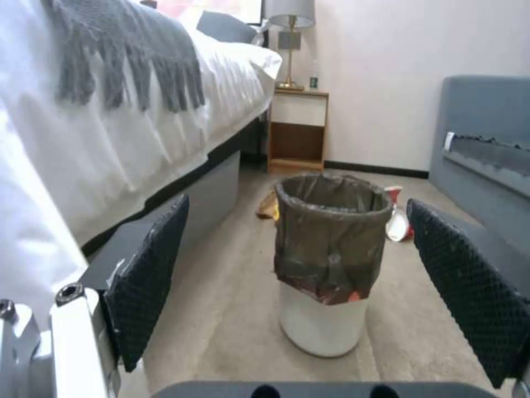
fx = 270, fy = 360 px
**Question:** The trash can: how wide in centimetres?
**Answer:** 21.5

